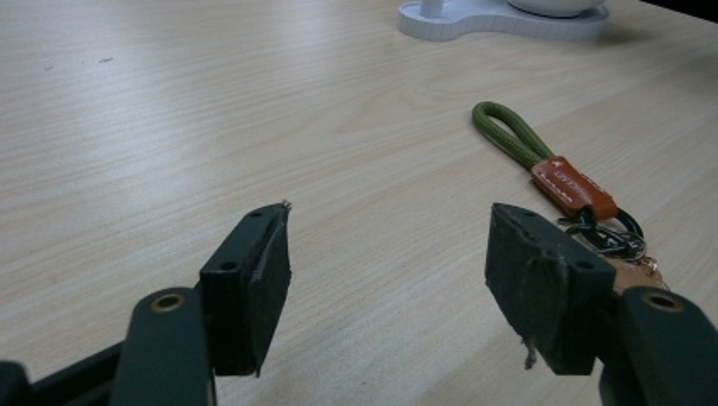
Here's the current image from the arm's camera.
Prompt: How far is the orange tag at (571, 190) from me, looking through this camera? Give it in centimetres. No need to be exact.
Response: It's about 18 cm away.

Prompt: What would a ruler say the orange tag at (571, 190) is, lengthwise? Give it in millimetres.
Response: Roughly 41 mm at its longest.

